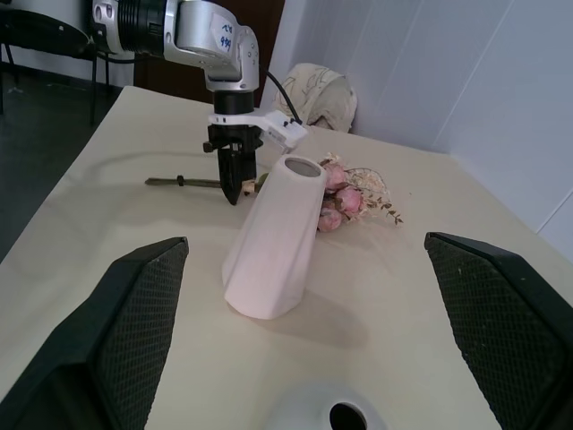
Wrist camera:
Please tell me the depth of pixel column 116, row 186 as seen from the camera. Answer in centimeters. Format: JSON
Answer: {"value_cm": 41.9}
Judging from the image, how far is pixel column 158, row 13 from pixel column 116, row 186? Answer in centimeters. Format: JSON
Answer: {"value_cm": 20.3}
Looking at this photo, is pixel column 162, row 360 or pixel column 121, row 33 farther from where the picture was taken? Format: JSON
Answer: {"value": "pixel column 121, row 33"}
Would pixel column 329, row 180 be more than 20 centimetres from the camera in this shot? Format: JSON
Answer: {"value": true}
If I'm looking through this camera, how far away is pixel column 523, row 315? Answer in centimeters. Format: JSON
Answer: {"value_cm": 6.4}
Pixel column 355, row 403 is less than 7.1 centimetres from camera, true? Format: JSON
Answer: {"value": false}
